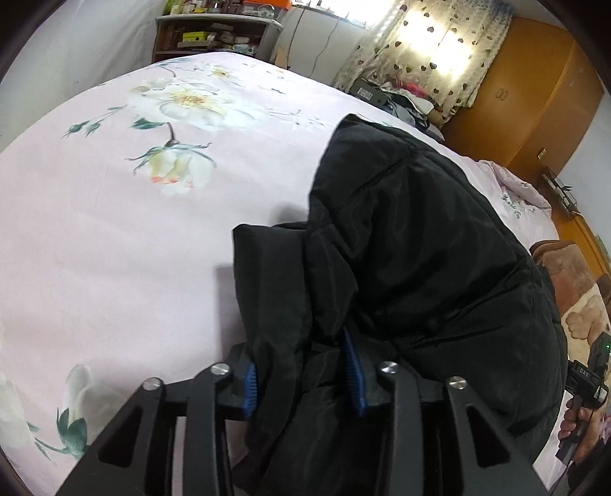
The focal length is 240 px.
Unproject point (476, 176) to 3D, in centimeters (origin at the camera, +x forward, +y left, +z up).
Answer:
(76.1, -75.2, 36.7)

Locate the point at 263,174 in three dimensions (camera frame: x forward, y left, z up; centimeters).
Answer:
(21.5, 3.7, 8.4)

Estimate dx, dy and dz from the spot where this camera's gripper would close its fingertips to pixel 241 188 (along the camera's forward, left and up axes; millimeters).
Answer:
(61, 52, 98)

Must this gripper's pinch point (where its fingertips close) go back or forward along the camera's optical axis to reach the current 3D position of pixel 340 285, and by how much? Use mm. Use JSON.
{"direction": "back", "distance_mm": 23}

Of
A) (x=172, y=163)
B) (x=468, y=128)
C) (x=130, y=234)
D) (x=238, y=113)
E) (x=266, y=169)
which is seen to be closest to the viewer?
(x=130, y=234)

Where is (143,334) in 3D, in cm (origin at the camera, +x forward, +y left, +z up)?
(10.2, 8.5, -4.0)

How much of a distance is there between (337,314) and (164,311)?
0.095 m

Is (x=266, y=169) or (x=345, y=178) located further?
(x=266, y=169)

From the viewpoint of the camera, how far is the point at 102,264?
0.105 m

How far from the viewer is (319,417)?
81mm

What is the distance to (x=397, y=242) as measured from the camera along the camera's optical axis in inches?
4.27

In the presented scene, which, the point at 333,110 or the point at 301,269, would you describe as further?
the point at 333,110

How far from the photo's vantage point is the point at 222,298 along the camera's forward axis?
13.6cm

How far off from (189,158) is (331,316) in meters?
0.183

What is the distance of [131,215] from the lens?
0.131m

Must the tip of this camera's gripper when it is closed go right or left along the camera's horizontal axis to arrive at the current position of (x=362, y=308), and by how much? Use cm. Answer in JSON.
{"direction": "right", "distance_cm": 3.2}

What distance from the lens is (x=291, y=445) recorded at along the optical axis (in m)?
0.075

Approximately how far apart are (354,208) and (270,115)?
28.5 centimetres

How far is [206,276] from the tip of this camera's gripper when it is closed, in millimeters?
65

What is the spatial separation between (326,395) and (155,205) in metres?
0.162

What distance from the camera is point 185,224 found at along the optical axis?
0.492 ft

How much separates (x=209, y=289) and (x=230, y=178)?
0.349ft

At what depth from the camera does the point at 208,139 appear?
0.683ft

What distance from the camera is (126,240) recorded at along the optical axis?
121 mm

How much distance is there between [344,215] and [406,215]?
0.032 meters

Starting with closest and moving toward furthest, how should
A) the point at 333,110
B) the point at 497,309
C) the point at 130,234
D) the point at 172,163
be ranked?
1. the point at 497,309
2. the point at 130,234
3. the point at 172,163
4. the point at 333,110

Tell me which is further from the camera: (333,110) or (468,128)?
(468,128)
